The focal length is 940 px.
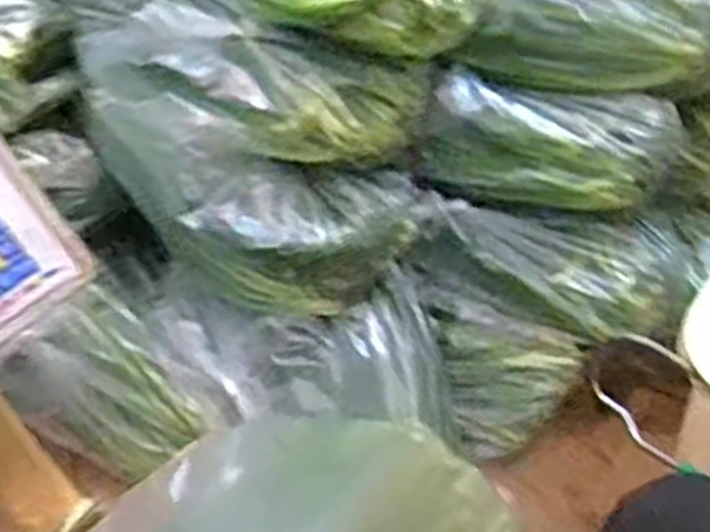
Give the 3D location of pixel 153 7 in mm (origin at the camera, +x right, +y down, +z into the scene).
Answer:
(-177, -233, 929)

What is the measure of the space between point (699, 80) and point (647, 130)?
0.09m

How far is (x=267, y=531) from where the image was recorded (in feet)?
1.67

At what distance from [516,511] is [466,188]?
0.36 m

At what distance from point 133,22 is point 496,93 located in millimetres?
357

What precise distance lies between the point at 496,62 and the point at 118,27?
0.37 meters

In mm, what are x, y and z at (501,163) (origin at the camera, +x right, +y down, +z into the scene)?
(160, -110, 1016)

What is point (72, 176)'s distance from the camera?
3.524 feet

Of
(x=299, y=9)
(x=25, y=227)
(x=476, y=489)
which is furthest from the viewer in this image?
(x=299, y=9)

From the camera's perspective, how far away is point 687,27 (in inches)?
39.70

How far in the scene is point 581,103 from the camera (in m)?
1.01

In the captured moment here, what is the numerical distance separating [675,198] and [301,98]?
0.47m

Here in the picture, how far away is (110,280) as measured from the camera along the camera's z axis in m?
1.07

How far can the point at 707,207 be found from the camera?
1154mm

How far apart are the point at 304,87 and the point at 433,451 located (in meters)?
0.46

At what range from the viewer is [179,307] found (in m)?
1.07

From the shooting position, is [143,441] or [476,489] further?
[143,441]

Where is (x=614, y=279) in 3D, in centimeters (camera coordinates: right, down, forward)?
(28.4, 1.4, 100.4)

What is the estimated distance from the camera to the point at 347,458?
544mm

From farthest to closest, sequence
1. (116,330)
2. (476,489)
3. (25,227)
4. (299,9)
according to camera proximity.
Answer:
1. (116,330)
2. (299,9)
3. (25,227)
4. (476,489)

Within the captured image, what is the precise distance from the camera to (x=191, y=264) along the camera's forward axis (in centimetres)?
103.9

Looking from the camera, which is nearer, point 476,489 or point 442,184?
point 476,489

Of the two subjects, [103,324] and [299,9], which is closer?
[299,9]
